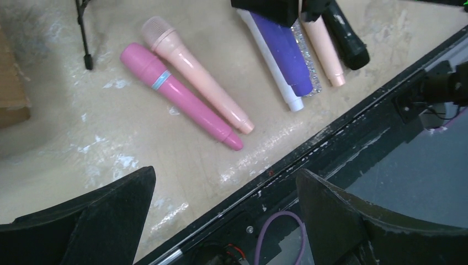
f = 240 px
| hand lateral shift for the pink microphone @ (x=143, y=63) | left: 128 millimetres |
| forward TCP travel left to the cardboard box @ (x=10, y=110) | 112 millimetres |
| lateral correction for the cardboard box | left |
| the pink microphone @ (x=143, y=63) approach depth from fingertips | 222 millimetres |
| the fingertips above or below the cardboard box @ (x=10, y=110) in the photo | below |
